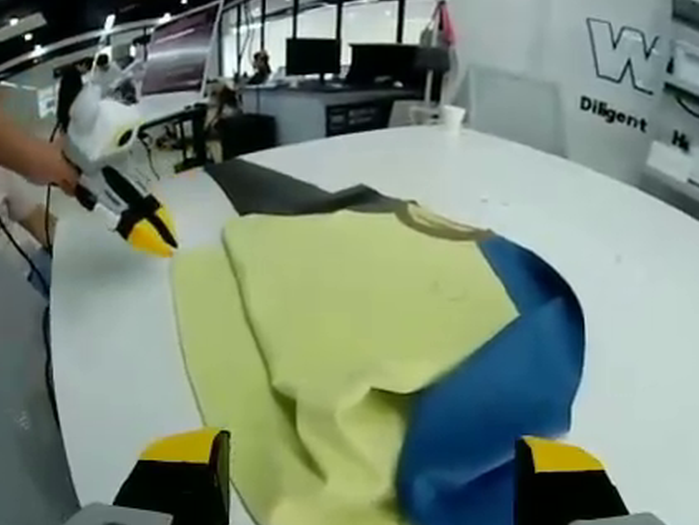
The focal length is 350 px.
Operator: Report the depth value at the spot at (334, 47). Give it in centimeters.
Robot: 275 centimeters
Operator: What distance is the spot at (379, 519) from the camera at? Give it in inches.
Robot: 6 inches
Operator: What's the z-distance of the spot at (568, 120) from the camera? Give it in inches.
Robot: 81 inches
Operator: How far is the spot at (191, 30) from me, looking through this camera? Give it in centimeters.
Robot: 64 centimeters
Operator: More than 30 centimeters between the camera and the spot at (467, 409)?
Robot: no
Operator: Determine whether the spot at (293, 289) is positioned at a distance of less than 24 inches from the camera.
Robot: yes
